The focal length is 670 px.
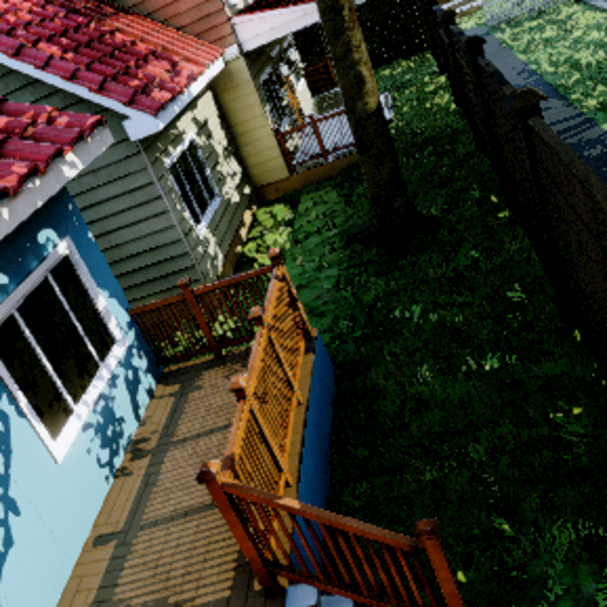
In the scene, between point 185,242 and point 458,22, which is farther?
point 458,22

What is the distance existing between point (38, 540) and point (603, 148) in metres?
10.3

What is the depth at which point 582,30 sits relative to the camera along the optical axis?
61.9 feet

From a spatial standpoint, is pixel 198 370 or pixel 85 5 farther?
pixel 85 5

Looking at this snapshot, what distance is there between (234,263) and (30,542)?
7980 millimetres

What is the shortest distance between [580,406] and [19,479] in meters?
4.96

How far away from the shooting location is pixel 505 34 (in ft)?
71.7

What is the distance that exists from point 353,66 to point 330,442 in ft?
17.6

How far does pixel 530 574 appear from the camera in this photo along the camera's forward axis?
5.10 meters

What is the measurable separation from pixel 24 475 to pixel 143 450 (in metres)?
1.62

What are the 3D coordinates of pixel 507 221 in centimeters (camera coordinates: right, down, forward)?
(294, -121, 1035)

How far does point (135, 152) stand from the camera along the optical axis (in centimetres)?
995

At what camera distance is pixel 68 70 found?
30.4 feet

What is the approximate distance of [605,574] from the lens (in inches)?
195

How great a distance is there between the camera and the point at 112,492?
6.30 metres

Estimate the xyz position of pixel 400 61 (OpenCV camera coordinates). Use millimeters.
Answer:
(3099, -8148, 23255)

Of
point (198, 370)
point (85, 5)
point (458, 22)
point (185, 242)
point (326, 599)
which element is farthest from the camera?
point (458, 22)

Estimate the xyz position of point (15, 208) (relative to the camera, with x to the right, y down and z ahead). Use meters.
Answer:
(-2.30, -0.74, 5.10)

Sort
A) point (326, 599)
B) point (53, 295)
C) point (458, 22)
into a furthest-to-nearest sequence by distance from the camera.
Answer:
point (458, 22)
point (53, 295)
point (326, 599)

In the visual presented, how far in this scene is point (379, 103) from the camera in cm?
980

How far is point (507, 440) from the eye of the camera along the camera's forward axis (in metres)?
6.16

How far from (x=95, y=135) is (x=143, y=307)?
2009 mm

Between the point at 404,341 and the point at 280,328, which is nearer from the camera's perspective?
the point at 280,328
